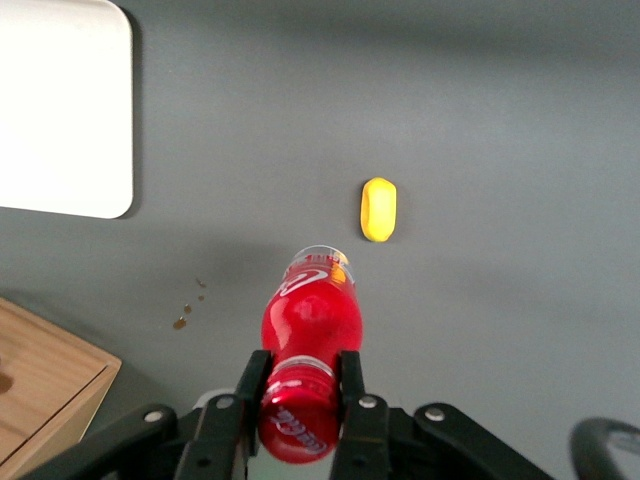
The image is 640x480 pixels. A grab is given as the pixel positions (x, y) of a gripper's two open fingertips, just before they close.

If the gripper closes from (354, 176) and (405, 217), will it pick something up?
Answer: Yes

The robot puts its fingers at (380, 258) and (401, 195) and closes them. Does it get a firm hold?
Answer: No

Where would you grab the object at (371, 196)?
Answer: [[353, 208], [400, 208]]

